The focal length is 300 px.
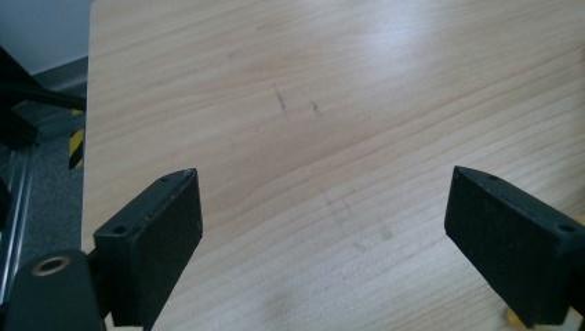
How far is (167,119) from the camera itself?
0.757 feet

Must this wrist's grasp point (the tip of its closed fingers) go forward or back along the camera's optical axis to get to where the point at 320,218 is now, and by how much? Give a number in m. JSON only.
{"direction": "forward", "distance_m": 0.055}

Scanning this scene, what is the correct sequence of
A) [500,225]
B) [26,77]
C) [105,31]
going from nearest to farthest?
[500,225] < [105,31] < [26,77]

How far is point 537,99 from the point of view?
0.629 feet

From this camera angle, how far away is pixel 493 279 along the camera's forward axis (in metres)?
0.08

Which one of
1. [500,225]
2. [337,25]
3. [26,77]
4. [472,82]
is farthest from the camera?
[26,77]

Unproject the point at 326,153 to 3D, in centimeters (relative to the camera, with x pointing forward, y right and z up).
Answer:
(19.2, 2.1, 0.8)

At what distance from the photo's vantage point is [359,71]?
0.23 metres

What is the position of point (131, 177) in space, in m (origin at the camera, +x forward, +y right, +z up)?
(0.205, -0.111, -0.008)

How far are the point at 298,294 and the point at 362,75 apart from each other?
0.16m

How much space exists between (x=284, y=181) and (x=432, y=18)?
0.638 ft

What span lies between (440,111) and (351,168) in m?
0.07

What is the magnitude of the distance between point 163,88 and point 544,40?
298 mm

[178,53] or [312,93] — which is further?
[178,53]

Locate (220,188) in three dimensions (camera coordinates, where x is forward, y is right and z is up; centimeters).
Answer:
(18.9, -4.6, -1.4)

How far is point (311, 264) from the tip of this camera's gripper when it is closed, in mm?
61

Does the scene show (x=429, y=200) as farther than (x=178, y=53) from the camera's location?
No

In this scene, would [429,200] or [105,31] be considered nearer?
[429,200]

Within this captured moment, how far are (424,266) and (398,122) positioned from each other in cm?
9.4

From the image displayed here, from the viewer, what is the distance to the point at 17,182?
42.31 inches

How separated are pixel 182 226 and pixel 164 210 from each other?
0.01 metres

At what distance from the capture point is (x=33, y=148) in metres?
1.16

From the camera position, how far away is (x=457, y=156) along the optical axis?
0.582 ft

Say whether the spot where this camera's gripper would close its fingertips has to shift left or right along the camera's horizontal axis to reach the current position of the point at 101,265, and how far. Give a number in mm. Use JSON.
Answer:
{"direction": "left", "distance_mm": 51}

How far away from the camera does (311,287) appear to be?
14.9 centimetres

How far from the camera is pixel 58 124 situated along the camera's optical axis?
1217mm

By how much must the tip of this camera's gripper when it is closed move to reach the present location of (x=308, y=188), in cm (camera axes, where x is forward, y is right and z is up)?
(6.6, 0.0, -0.6)
